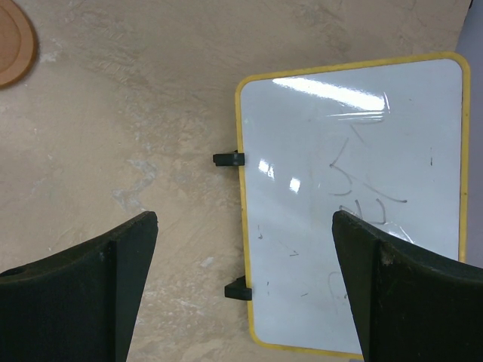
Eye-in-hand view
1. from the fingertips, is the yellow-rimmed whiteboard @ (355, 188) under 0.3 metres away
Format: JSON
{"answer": true}
